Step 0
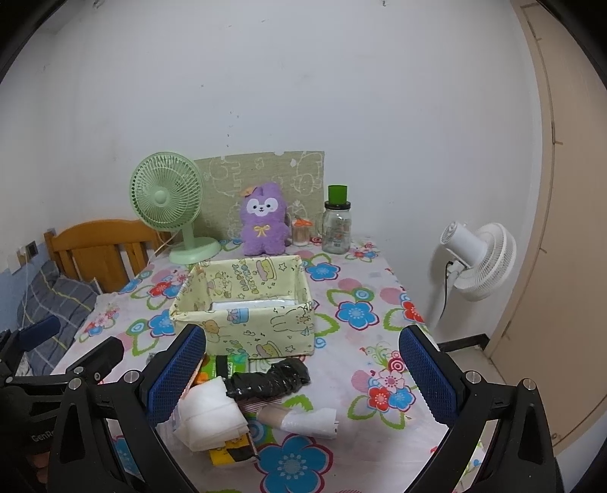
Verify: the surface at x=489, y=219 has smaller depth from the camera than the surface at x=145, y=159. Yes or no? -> no
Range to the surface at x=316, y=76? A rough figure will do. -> From the viewpoint of this photo, the surface at x=316, y=76 is 0.56 meters away.
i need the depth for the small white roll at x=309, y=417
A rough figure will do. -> Along the camera's viewing axis, the small white roll at x=309, y=417 is 0.22 meters out.
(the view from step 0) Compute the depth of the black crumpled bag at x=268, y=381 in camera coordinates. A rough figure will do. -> The black crumpled bag at x=268, y=381 has a depth from the camera of 0.25 meters.
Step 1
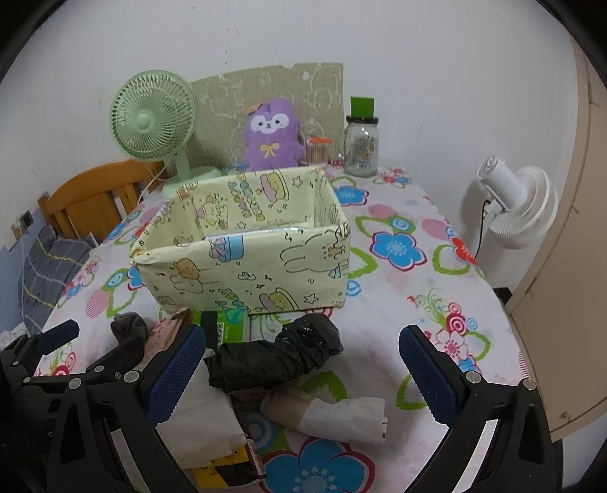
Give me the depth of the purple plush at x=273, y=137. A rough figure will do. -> From where the picture was taken, the purple plush at x=273, y=137 is about 0.48 meters away.
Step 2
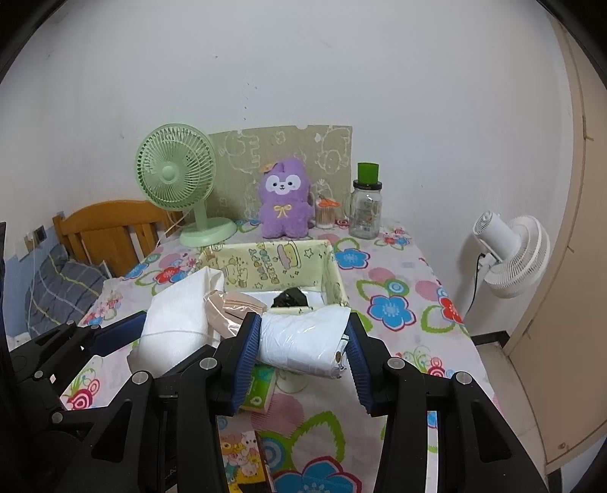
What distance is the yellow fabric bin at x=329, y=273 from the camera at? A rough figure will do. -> The camera depth at the yellow fabric bin at x=329, y=273 is 0.30 meters.
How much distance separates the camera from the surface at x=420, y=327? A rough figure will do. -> As far as I can tell, the surface at x=420, y=327 is 0.32 meters from the camera.
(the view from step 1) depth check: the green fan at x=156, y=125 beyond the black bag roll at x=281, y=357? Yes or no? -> yes
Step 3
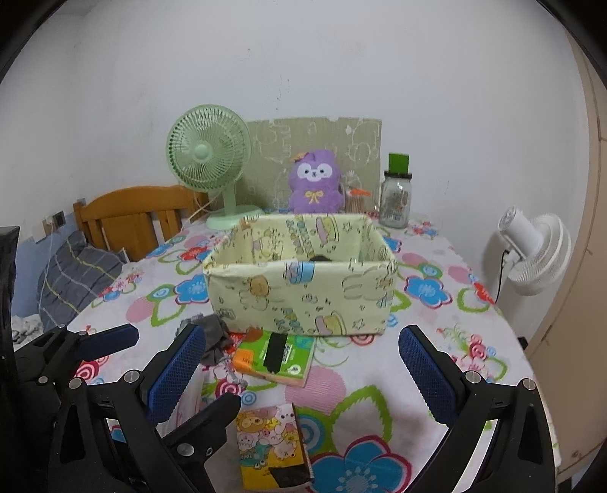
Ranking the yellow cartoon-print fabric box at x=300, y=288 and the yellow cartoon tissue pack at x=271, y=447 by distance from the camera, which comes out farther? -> For the yellow cartoon-print fabric box at x=300, y=288 versus the yellow cartoon tissue pack at x=271, y=447, the deeper object is the yellow cartoon-print fabric box.
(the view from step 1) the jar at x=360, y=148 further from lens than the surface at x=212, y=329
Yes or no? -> yes
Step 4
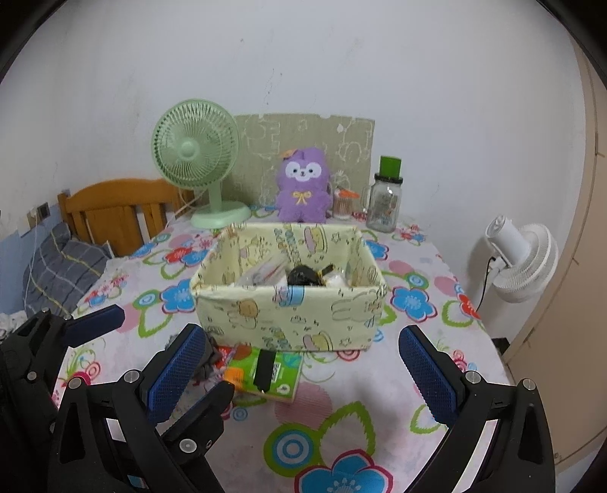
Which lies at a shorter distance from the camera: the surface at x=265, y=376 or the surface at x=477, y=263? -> Weighing the surface at x=265, y=376 against the surface at x=477, y=263 for camera distance, the nearer is the surface at x=265, y=376.
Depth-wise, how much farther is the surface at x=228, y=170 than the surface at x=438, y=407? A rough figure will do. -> The offset in depth of the surface at x=228, y=170 relative to the surface at x=438, y=407 is 0.43 meters.
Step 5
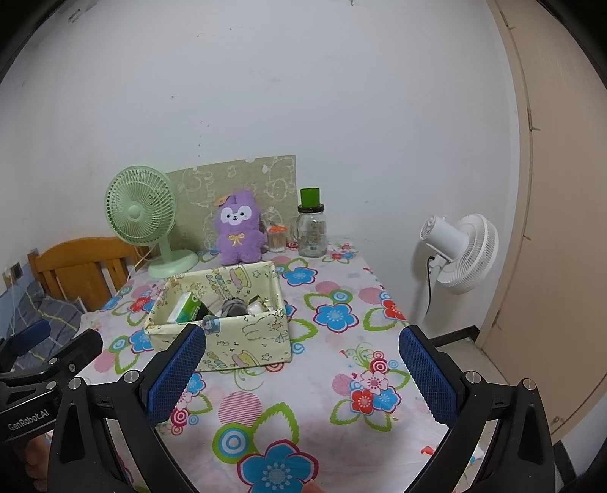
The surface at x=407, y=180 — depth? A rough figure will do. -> From the lens, the surface at x=407, y=180 is about 0.73 meters away.
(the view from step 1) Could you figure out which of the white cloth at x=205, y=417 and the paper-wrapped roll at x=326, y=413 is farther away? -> Of the white cloth at x=205, y=417 and the paper-wrapped roll at x=326, y=413, the one with the larger depth is the paper-wrapped roll.
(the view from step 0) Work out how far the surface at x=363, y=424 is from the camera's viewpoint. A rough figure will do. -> The estimated depth of the surface at x=363, y=424 from the camera is 0.23 meters.
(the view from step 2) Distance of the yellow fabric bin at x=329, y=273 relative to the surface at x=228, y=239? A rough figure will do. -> A string stretched from the surface at x=228, y=239 to the yellow fabric bin at x=329, y=273 would measure 0.40 meters.
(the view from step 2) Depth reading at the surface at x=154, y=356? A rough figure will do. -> The range from the camera to the surface at x=154, y=356 is 0.12 meters.
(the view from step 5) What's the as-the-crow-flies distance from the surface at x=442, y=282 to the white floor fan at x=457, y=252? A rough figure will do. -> The distance separating the surface at x=442, y=282 and the white floor fan at x=457, y=252 is roughly 0.11 meters.
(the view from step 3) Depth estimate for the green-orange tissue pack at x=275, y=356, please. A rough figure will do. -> The green-orange tissue pack at x=275, y=356 lies at roughly 0.21 meters from the camera.
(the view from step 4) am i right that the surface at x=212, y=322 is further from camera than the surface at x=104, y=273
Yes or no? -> no
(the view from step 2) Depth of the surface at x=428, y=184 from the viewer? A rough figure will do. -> In camera coordinates, the surface at x=428, y=184 has a depth of 0.62 meters.
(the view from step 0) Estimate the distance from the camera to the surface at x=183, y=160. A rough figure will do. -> The surface at x=183, y=160 appears at a camera distance of 0.48 meters.
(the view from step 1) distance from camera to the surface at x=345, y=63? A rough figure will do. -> In camera coordinates, the surface at x=345, y=63 has a depth of 0.43 meters.
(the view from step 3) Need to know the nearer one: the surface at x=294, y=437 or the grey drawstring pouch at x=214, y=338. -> Of the two, the surface at x=294, y=437 and the grey drawstring pouch at x=214, y=338, the one nearest the camera is the surface at x=294, y=437.
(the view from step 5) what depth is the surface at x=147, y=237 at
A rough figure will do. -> Looking through the camera, the surface at x=147, y=237 is about 0.52 meters away.
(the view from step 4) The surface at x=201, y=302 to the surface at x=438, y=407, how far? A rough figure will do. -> The vector from the surface at x=201, y=302 to the surface at x=438, y=407 has a length of 0.21 meters.
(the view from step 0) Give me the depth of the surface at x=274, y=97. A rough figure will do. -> Seen from the camera, the surface at x=274, y=97 lies at a depth of 0.59 meters.
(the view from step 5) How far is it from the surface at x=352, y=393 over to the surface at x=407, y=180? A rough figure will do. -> distance from the surface at x=352, y=393 to the surface at x=407, y=180 is roughly 0.72 meters
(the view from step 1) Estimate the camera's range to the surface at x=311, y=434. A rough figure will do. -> From where the picture was taken, the surface at x=311, y=434 is about 0.14 meters away.
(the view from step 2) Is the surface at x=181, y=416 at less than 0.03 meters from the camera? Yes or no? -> no
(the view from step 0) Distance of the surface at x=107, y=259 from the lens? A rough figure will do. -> Measured from the camera, the surface at x=107, y=259 is 0.78 meters away.
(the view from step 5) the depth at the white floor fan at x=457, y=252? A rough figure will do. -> From the lens, the white floor fan at x=457, y=252 is about 0.64 meters away.
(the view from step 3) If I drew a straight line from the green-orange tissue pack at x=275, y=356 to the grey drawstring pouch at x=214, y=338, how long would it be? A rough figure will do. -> The green-orange tissue pack at x=275, y=356 and the grey drawstring pouch at x=214, y=338 are 0.07 meters apart.
